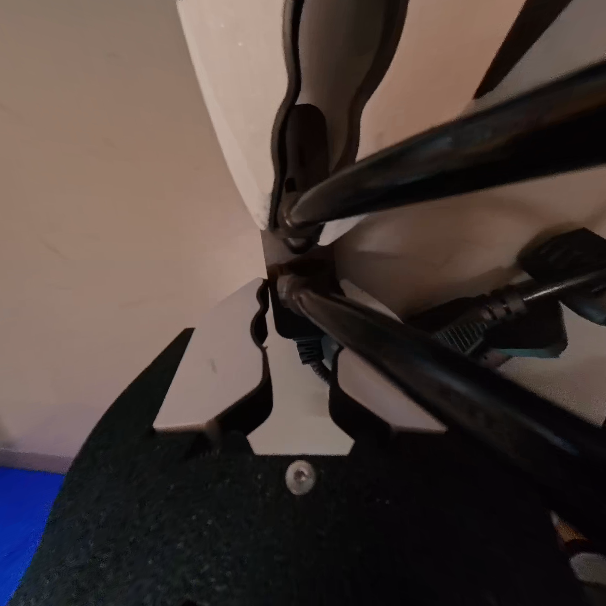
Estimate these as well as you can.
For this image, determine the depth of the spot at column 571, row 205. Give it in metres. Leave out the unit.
0.139
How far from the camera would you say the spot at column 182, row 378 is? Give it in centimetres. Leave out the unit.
7.3
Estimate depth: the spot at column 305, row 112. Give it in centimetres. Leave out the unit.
11.7
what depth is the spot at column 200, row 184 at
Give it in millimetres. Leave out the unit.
156
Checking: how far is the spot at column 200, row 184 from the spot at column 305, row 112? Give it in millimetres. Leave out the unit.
77
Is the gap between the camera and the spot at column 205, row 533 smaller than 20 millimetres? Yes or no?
No.
